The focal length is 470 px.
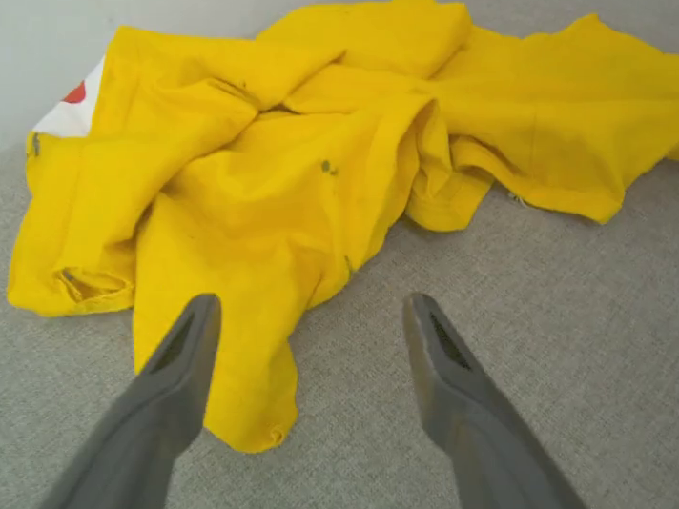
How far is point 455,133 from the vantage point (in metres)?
0.22

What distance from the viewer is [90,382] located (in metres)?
0.16

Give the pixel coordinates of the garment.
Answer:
(332, 158)

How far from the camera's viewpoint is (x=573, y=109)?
0.20 metres

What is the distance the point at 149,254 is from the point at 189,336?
0.09m

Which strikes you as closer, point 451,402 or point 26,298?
point 451,402

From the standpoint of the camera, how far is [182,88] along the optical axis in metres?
0.23

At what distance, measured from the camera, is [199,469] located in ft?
0.48

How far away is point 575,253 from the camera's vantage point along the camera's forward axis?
0.20 metres

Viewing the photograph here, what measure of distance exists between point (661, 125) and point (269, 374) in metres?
0.20

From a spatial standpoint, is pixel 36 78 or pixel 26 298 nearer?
pixel 26 298

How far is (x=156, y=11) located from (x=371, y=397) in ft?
1.23

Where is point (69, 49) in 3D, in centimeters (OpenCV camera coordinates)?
(-21.4, -16.2, 35.6)

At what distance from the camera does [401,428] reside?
155 mm

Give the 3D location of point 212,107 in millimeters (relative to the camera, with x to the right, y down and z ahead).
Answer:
(-63, -73, 228)

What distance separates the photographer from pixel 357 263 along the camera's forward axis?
17.4 cm

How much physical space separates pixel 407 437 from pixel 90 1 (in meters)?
0.38

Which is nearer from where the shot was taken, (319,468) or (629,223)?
(319,468)
